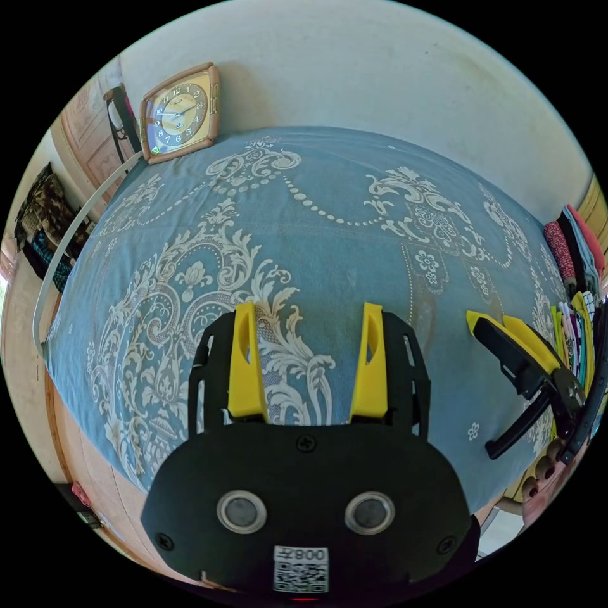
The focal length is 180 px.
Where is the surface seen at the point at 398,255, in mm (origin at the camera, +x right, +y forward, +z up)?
(157, 271, 90)

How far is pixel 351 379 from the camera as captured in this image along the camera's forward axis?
0.20 meters

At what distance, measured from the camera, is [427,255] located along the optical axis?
274 mm

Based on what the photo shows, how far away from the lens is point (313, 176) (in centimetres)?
35.6

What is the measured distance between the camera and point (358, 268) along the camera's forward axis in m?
0.26

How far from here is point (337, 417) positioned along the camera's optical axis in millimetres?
187

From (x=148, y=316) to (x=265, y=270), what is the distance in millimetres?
222

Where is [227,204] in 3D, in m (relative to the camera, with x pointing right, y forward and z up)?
(-0.171, 0.326, 0.226)

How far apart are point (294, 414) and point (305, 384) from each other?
0.04m

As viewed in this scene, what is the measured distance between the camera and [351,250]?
0.27 m

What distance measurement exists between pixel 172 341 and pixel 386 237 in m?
0.40

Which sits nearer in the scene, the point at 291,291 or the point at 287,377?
the point at 287,377

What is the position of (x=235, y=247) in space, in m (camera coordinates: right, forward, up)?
(-0.121, 0.281, 0.103)

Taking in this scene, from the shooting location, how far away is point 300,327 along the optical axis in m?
0.23

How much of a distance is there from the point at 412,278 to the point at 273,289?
0.22 metres

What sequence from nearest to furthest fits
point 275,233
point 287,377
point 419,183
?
point 287,377 → point 275,233 → point 419,183

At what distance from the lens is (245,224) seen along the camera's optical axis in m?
0.30

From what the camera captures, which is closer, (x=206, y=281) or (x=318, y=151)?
(x=206, y=281)

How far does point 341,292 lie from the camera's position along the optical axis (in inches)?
9.72

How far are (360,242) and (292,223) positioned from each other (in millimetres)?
124

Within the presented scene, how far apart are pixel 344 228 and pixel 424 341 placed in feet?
0.74

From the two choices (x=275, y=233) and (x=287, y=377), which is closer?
(x=287, y=377)

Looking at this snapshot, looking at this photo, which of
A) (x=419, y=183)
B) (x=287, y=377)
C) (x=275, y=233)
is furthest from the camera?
(x=419, y=183)
